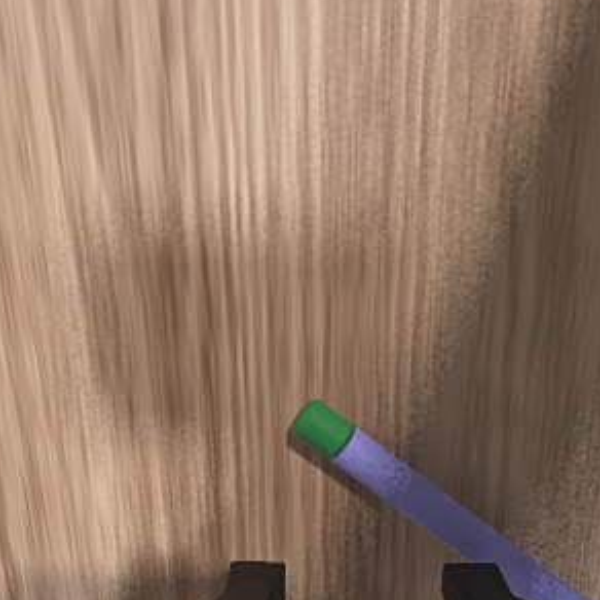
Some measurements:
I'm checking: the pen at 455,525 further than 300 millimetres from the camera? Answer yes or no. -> No.
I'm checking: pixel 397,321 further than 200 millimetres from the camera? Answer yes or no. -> No.
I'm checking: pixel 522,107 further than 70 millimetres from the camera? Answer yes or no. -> Yes.
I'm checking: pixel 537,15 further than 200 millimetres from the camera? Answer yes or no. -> No.
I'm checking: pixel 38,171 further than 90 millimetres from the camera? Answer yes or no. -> Yes.
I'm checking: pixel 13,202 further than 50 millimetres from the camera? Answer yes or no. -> Yes.
